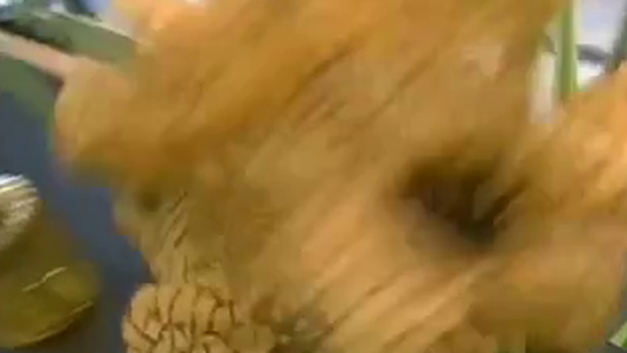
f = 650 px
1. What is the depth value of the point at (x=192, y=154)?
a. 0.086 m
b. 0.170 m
a
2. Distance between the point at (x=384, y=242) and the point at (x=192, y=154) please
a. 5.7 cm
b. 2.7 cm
b
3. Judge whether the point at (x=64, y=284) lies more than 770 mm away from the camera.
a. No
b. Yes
a
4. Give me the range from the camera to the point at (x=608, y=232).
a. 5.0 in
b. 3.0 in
b
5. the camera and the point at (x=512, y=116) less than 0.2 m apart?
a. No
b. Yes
b
